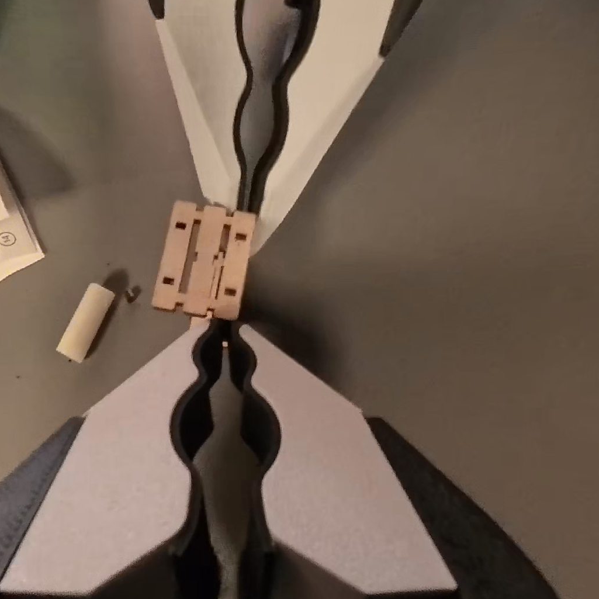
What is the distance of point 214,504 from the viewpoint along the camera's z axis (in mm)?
136

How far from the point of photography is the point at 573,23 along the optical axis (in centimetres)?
21.5

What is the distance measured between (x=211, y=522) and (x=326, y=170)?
0.132 m

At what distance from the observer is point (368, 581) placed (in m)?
0.062

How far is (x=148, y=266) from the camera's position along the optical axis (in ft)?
0.565

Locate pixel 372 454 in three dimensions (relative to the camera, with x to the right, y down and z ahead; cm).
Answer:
(1.3, 2.9, 8.7)

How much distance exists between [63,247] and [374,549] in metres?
0.160

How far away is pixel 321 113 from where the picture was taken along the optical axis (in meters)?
0.144

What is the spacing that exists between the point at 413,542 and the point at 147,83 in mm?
206

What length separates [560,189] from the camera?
0.184 metres

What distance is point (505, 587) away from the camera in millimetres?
64

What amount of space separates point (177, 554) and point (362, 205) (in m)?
0.143

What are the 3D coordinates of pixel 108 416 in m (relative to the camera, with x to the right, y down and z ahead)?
(-0.039, 0.024, 0.089)

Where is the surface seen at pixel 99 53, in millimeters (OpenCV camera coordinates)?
(-91, -106, 218)

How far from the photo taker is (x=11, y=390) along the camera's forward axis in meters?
0.151

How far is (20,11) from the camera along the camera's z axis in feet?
0.756
